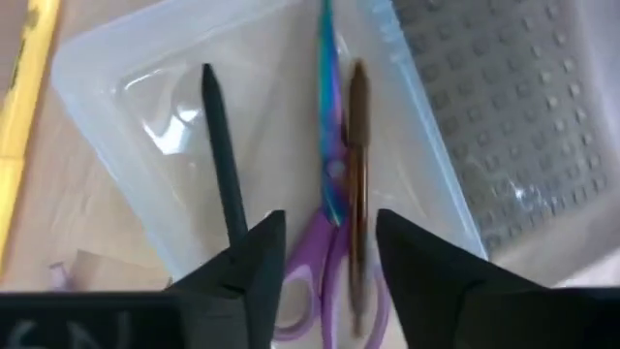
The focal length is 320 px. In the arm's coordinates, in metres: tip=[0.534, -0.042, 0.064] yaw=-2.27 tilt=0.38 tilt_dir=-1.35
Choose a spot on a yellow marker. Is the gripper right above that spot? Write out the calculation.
Yellow marker: pixel (37, 34)
Going straight down, the gripper lands at: (299, 201)
Gap right in the image ≈ -0.120 m
Gap up in the image ≈ 0.078 m
Image right, in the arm's axes = (cos(yaw), sin(yaw)) = (cos(-2.27), sin(-2.27)) = (-0.644, -0.765)
Image up, in the arm's axes = (-sin(yaw), cos(yaw)) = (0.765, -0.644)
Move = gap right * image right + gap up * image up = -0.120 * (-0.644, -0.765) + 0.078 * (0.765, -0.644) = (0.137, 0.042) m
Target = tip + move = (0.534, -0.042) + (0.137, 0.042) = (0.671, 0.000) m
Distance to move = sqrt(0.137^2 + 0.042^2) = 0.143 m
Lined up (within 0.02 m)? 0.143 >= 0.02, so no
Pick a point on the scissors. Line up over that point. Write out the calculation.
Scissors: pixel (322, 251)
Going straight down, the gripper lands at: (299, 201)
Gap right in the image ≈ 0.011 m
Gap up in the image ≈ -0.027 m
Image right, in the arm's axes = (cos(yaw), sin(yaw)) = (cos(-2.27), sin(-2.27)) = (-0.644, -0.765)
Image up, in the arm's axes = (-sin(yaw), cos(yaw)) = (0.765, -0.644)
Move = gap right * image right + gap up * image up = 0.011 * (-0.644, -0.765) + (-0.027) * (0.765, -0.644) = (-0.028, 0.009) m
Target = tip + move = (0.534, -0.042) + (-0.028, 0.009) = (0.506, -0.033) m
Distance to move = sqrt((-0.028)^2 + 0.009^2) = 0.029 m
Lined up before the move (within 0.02 m)? 0.029 >= 0.02, so no
